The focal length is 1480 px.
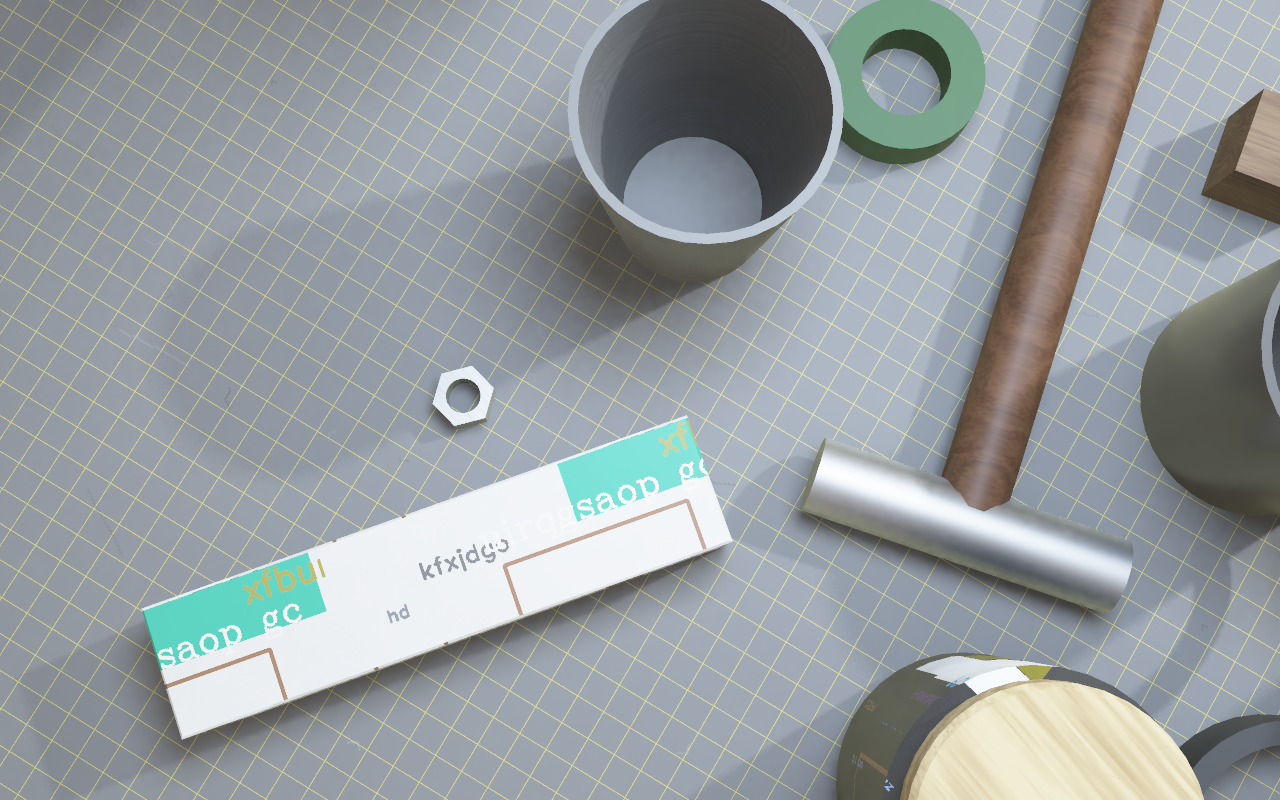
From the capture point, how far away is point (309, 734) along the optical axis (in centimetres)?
51.5

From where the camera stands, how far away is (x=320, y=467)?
52.7 centimetres

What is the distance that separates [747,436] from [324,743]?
183 mm

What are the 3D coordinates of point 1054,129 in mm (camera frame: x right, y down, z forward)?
(148, -97, 526)

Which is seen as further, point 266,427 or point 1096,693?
point 266,427

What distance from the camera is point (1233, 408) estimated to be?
45.2cm

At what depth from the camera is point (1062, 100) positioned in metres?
0.529

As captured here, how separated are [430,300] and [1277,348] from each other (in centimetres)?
30.5

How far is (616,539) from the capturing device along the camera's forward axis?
0.486m

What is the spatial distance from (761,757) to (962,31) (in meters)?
0.267

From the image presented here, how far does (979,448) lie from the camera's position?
0.504m

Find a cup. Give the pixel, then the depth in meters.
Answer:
(703,127), 0.530 meters

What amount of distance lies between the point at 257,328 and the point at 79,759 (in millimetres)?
163

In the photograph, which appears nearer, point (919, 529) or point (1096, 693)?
point (1096, 693)

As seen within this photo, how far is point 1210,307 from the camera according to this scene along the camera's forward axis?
1.602ft

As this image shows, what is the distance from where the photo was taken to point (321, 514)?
52.5 centimetres

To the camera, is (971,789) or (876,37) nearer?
(971,789)

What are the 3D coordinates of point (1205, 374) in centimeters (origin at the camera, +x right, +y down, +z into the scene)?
(18.0, -0.8, 46.9)

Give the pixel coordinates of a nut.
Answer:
[457, 379]
